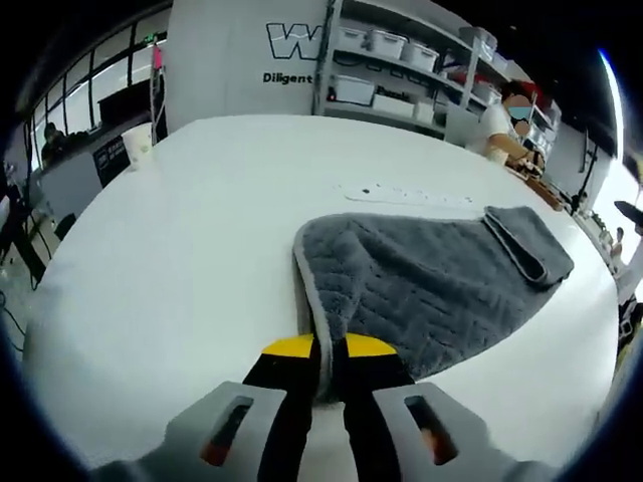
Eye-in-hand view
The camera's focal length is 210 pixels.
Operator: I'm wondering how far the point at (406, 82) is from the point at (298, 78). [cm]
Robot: approximately 129.6 centimeters
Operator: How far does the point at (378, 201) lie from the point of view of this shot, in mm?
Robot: approximately 271 millimeters
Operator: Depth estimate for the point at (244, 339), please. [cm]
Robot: approximately 12.1 centimeters
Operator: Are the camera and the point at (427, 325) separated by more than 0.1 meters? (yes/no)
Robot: yes
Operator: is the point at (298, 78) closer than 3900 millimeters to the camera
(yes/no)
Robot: yes
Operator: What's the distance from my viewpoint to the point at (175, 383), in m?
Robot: approximately 0.085 meters
